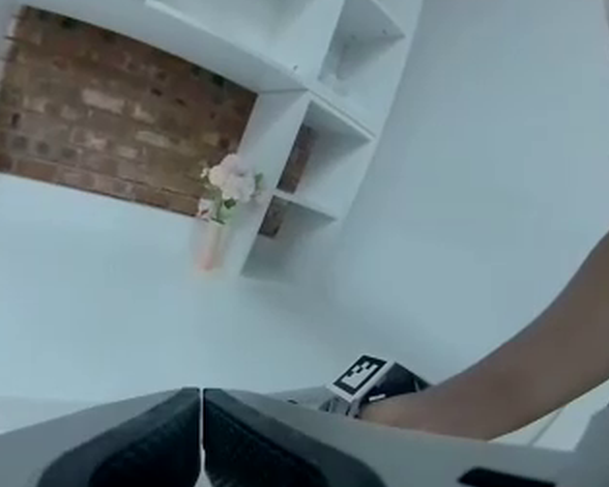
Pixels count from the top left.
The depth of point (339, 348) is 67.9 cm.
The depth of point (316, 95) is 67.6 cm.
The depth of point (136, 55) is 61.7 cm.
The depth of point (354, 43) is 93.0 cm.
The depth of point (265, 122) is 75.5 cm.
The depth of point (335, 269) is 130.1 cm.
